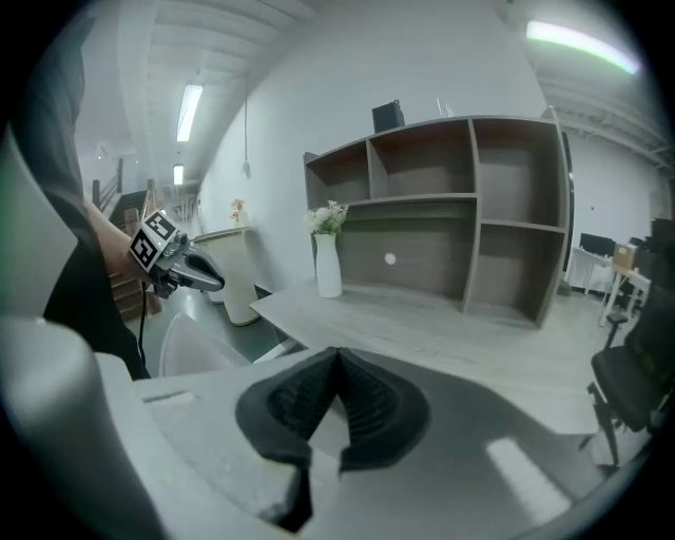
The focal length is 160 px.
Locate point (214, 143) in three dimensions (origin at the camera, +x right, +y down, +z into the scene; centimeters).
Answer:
(-204.2, -207.5, 182.3)

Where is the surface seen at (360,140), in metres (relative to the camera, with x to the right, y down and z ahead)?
(0.077, -0.441, 0.457)

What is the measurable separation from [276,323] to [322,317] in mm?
142

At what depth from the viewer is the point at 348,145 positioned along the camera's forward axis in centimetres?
48.6

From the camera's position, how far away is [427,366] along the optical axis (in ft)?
0.87

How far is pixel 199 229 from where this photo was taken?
3551mm

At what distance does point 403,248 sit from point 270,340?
100.0cm

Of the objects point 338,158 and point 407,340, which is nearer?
point 407,340

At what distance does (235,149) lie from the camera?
4.436 feet

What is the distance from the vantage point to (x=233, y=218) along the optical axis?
1.42 metres

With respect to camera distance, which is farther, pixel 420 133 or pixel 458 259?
pixel 458 259

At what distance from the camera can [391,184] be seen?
556 mm

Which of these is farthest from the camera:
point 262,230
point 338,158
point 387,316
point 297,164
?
point 262,230

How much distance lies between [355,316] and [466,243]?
0.46 meters

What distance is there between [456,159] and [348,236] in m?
0.55

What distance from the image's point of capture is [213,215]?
2344 millimetres

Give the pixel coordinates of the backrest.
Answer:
(194, 343)

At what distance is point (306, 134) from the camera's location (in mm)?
755
